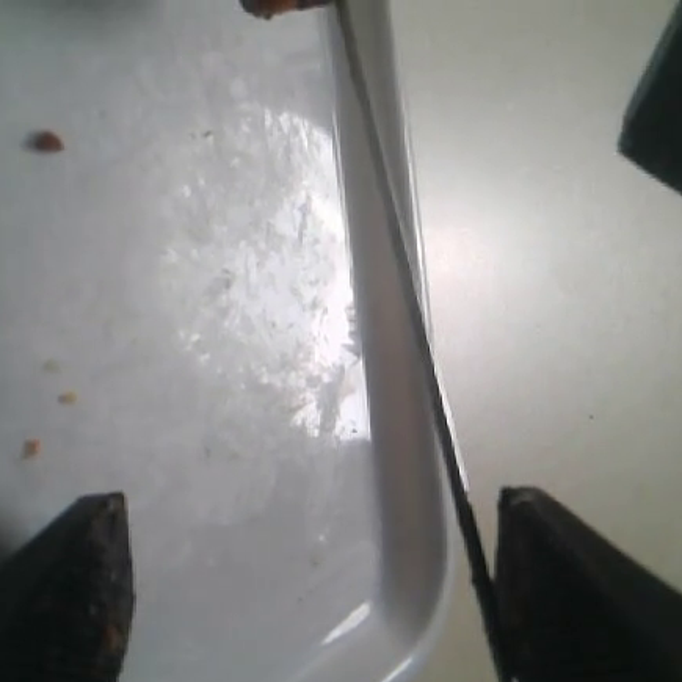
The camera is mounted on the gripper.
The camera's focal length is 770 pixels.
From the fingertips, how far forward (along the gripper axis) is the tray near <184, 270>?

4.1 cm

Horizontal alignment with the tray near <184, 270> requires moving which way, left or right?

left

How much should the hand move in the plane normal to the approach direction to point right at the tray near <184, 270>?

left: 2.5 cm, up: 3.3 cm

